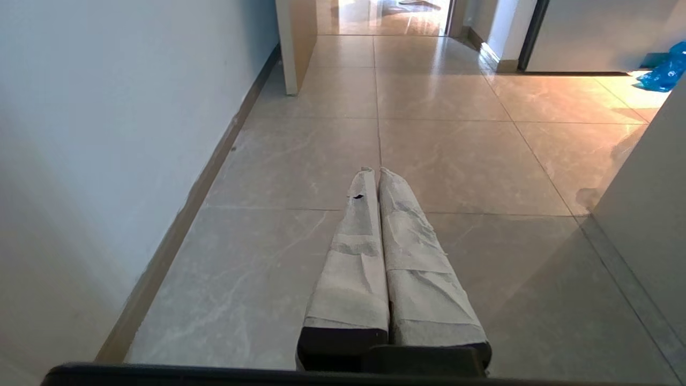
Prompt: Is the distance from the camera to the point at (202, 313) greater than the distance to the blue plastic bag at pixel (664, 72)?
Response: no

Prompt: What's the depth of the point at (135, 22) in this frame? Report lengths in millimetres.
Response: ~795 mm

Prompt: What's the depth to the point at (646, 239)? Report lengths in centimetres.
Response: ~89.8 cm

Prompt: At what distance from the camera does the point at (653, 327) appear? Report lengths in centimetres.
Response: ~82.2 cm

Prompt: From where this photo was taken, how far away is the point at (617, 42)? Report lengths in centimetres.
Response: ~183.2 cm

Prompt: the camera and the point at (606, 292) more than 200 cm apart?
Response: no

